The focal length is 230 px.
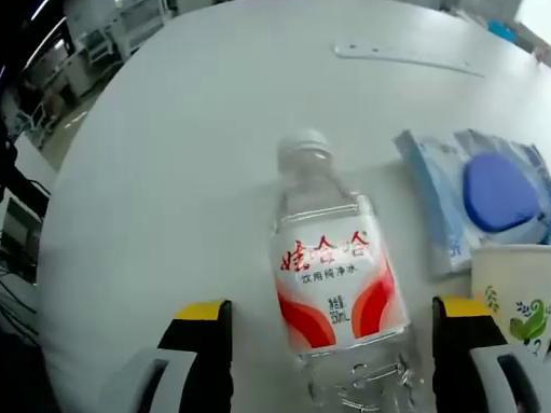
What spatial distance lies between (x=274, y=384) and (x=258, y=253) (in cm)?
8.4

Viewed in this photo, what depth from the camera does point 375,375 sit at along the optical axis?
6.2 centimetres

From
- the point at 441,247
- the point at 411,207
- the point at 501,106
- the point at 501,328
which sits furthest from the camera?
the point at 501,106

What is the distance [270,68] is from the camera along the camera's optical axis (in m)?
0.248

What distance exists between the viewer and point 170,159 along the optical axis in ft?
0.641

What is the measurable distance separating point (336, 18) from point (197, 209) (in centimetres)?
45.9

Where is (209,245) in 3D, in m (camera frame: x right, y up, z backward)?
(-0.046, -0.026, -0.152)

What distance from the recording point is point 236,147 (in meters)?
0.189

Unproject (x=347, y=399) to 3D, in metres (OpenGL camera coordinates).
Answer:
(0.022, -0.075, -0.062)

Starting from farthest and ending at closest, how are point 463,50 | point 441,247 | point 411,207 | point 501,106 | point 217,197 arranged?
point 463,50, point 501,106, point 217,197, point 411,207, point 441,247

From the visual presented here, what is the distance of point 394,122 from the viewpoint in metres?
0.184

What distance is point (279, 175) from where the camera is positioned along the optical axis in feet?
0.557

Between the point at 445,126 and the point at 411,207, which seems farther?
the point at 445,126

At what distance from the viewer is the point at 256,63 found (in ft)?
0.852

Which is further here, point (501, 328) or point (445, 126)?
point (445, 126)

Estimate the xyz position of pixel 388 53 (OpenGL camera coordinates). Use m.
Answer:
(0.155, 0.233, -0.254)

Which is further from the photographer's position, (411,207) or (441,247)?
(411,207)

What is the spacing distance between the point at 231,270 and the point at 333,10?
580 millimetres

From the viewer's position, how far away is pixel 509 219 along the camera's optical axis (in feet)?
0.366

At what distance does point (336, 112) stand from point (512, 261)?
18.6 cm

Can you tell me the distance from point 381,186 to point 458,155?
0.080 meters

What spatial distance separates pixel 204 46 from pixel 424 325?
18.69 inches

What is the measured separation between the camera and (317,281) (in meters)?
0.078
